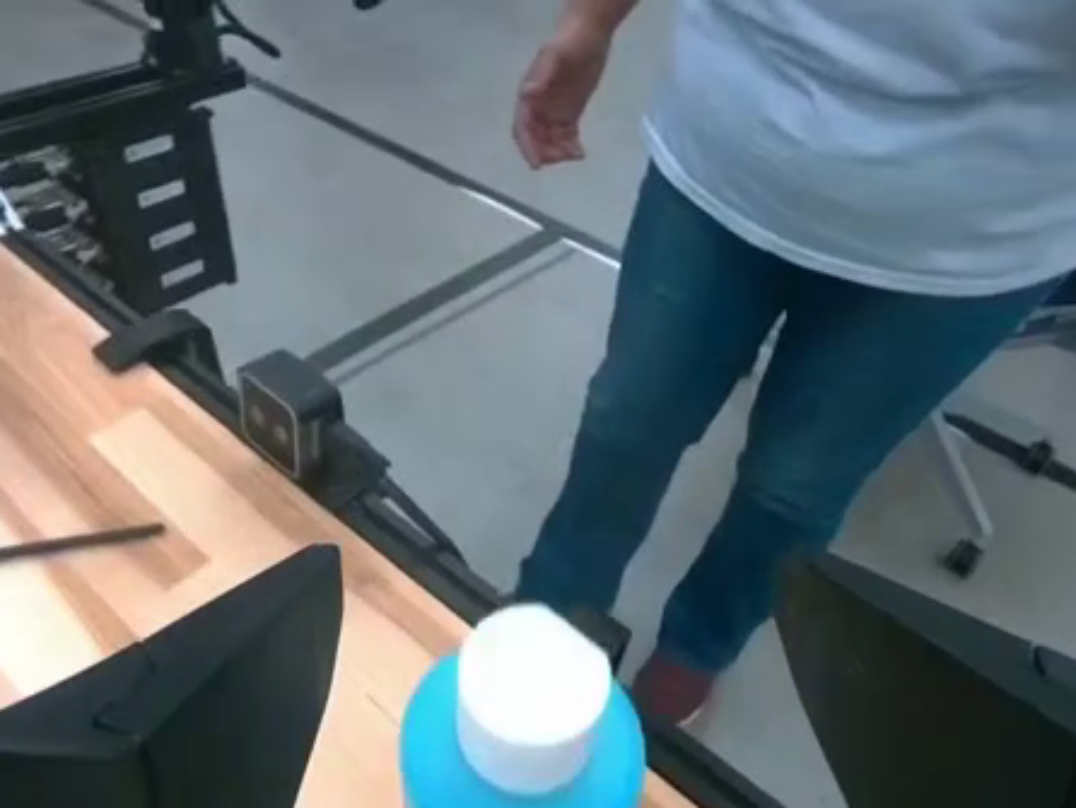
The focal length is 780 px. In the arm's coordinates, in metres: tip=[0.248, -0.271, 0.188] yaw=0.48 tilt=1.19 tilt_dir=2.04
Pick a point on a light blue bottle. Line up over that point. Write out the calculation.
Light blue bottle: at (522, 748)
Spot straight below the gripper: (557, 704)
Gap right in the image ~ -0.006 m
Gap up in the image ~ -0.006 m
Image right, in the arm's axes = (cos(yaw), sin(yaw)) = (cos(0.48), sin(0.48)) = (0.887, 0.462)
Image up, in the arm's axes = (-sin(yaw), cos(yaw)) = (-0.462, 0.887)
Move = gap right * image right + gap up * image up = -0.006 * (0.887, 0.462) + (-0.006) * (-0.462, 0.887) = (-0.003, -0.008) m
Goal = tip + move = (0.248, -0.271) + (-0.003, -0.008) = (0.245, -0.279) m
Length of the move = sqrt((-0.003)**2 + (-0.008)**2) = 0.009 m
Already lined up (within 0.02 m)? 0.009 < 0.02, so yes
